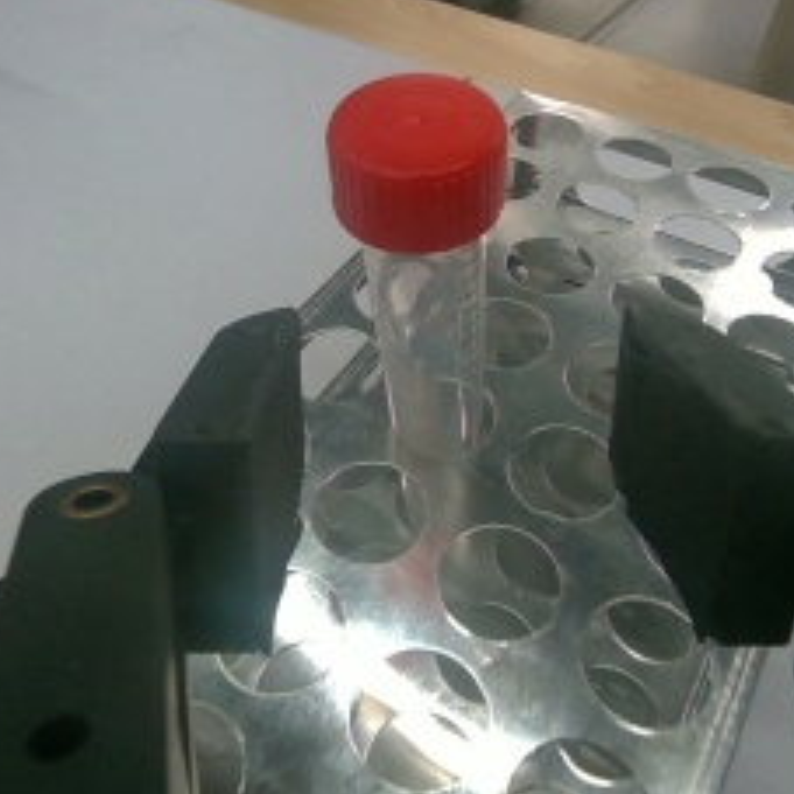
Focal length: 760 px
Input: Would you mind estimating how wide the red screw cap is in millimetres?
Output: 20 millimetres
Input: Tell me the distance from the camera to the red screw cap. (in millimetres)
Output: 84 millimetres
